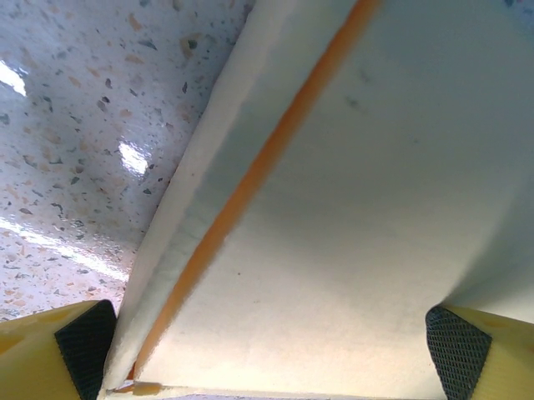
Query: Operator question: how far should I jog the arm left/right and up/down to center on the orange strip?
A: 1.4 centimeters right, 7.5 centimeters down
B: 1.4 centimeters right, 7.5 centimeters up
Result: B
